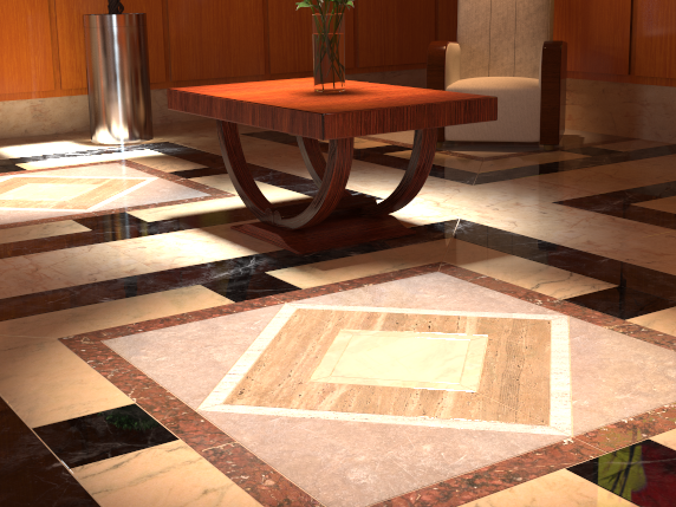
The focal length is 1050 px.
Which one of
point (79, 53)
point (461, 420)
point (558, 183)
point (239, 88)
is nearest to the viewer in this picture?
point (461, 420)

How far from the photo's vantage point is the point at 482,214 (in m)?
4.27

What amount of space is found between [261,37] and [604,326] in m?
5.23

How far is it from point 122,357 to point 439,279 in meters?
1.11

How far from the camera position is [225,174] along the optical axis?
5298 mm

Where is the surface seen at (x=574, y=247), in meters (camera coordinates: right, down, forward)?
(0.84, -0.02, 3.72)

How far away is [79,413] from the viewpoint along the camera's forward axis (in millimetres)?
2354

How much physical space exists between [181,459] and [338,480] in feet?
1.09

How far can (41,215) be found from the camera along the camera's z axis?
174 inches

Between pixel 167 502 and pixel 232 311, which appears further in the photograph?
pixel 232 311

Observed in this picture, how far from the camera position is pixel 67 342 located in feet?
9.27

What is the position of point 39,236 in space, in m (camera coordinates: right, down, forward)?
(-1.16, -0.06, 4.03)

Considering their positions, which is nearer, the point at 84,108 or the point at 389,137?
the point at 389,137

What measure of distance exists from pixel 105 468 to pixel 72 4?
531 cm

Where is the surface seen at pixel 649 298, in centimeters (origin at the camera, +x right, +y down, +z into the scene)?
(92, 13, 312)

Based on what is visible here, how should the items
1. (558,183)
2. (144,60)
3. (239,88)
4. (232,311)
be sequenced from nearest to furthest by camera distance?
(232,311)
(239,88)
(558,183)
(144,60)

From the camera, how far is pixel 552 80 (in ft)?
18.6

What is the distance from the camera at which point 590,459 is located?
2099mm

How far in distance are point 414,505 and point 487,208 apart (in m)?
2.58

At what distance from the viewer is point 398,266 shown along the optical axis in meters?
3.51

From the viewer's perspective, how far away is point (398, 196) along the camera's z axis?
3.83 metres

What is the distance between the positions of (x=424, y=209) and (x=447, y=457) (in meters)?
2.35

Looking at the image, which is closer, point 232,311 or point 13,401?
point 13,401
